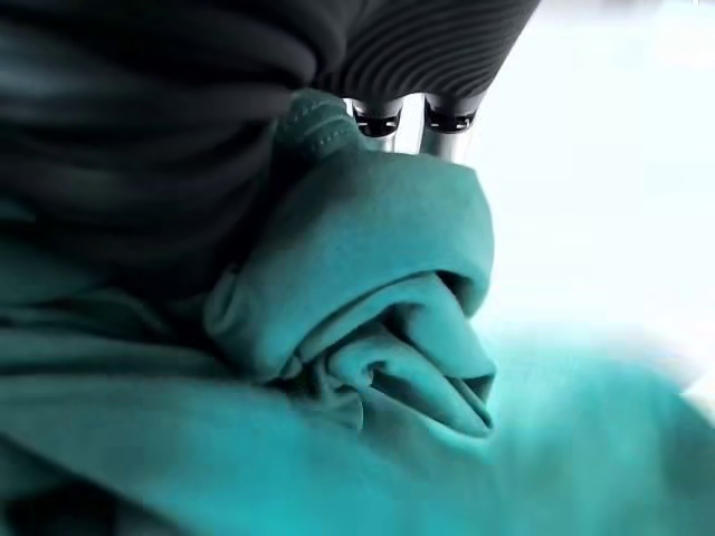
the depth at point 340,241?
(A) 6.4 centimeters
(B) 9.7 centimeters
(A)
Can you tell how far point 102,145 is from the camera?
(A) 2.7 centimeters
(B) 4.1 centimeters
(B)
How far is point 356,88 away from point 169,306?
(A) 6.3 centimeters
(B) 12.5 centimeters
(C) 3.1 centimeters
(A)
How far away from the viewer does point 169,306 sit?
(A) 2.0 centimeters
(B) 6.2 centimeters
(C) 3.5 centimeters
(B)
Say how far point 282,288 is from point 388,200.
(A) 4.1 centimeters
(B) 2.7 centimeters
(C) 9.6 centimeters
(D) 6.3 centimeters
(B)
